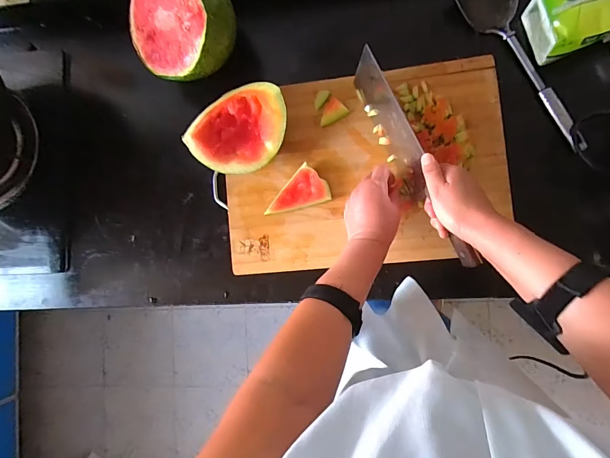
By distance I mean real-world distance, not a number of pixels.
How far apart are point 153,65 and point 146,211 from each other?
23.0cm

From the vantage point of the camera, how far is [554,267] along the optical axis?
12.35 inches

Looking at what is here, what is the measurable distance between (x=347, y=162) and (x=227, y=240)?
0.231 metres

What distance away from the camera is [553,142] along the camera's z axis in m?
0.502

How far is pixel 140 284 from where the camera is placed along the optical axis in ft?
1.973

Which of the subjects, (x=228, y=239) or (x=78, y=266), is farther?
(x=78, y=266)

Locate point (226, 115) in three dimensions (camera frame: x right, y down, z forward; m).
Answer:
(-0.115, -0.168, 0.524)

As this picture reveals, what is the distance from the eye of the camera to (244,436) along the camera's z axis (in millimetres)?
243

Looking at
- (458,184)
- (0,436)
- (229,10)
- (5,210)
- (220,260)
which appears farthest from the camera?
(0,436)

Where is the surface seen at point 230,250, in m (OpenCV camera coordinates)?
(-0.117, 0.034, 0.562)

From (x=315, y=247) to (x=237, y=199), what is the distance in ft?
0.479

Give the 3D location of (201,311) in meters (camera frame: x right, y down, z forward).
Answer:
(-0.400, 0.319, 1.380)

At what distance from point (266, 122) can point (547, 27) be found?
1.340ft

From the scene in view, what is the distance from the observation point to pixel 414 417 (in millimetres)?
199

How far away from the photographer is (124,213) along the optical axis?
0.621 metres

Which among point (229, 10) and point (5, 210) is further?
point (5, 210)

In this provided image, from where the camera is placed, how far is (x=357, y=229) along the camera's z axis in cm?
46.3

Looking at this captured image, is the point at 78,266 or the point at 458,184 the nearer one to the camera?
the point at 458,184

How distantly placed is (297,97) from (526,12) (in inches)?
14.25

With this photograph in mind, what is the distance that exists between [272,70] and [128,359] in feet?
4.116

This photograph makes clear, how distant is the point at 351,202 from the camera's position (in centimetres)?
47.6

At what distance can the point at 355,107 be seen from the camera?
540mm

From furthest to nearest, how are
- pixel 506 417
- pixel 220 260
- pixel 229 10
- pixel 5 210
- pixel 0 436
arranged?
pixel 0 436, pixel 5 210, pixel 220 260, pixel 229 10, pixel 506 417
